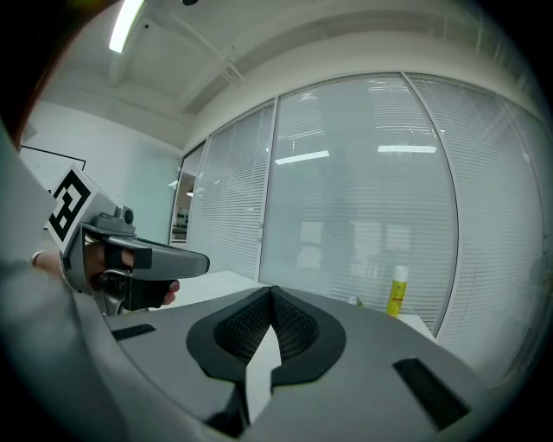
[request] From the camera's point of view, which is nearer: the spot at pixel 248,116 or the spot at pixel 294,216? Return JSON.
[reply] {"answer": "spot at pixel 294,216"}
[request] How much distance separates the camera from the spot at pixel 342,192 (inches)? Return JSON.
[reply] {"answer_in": 24.6}
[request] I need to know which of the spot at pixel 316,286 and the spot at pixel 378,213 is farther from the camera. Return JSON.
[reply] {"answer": "spot at pixel 316,286"}
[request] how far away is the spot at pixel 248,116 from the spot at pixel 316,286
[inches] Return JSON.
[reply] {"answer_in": 63.0}
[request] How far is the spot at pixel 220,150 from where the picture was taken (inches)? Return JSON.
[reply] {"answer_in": 49.5}
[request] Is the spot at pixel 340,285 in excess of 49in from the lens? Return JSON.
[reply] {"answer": false}
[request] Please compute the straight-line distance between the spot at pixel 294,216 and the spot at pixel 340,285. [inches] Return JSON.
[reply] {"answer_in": 17.6}
